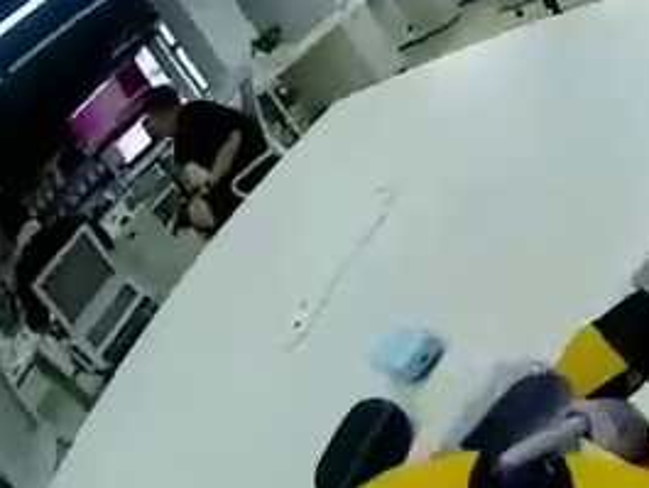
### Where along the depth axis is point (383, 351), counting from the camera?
I'd say 272 mm.

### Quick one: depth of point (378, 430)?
About 211 mm.

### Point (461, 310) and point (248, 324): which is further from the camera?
It would be point (248, 324).

